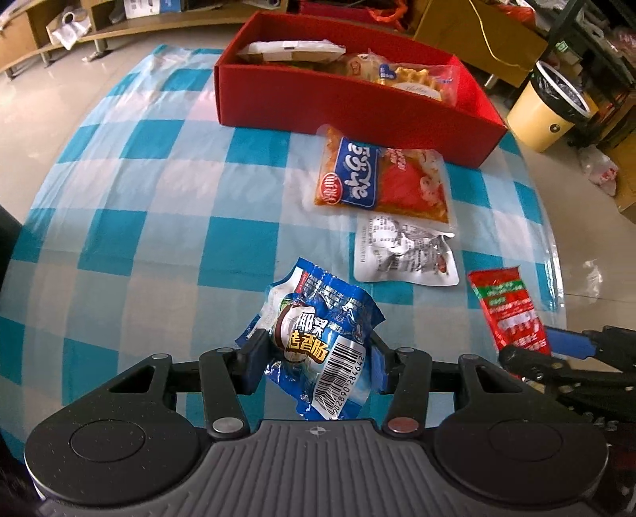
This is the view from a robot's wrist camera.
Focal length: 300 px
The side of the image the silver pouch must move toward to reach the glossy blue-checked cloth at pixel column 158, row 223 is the left.
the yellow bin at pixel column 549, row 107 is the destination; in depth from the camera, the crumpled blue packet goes farther
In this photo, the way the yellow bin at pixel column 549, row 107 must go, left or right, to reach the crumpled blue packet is left.
